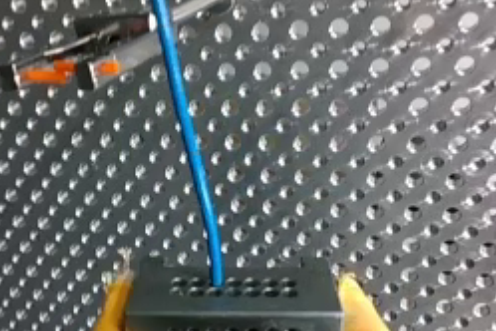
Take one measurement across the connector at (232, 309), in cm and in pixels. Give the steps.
True size ≈ 4.0 cm
Edges: (126, 308), (341, 311)
Size in the image = √((341 - 126)² + (311 - 308)²) = 215 px
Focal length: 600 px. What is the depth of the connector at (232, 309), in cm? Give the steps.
Depth = focal length × true size / size in the image = 600 × 4.0 / 215 = 11.2 cm
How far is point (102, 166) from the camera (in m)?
0.38
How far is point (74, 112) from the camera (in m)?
0.37
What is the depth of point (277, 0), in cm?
30.1
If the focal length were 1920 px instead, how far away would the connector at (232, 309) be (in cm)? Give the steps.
Depth = focal length × true size / size in the image = 1920 × 4.0 / 215 = 35.7 cm
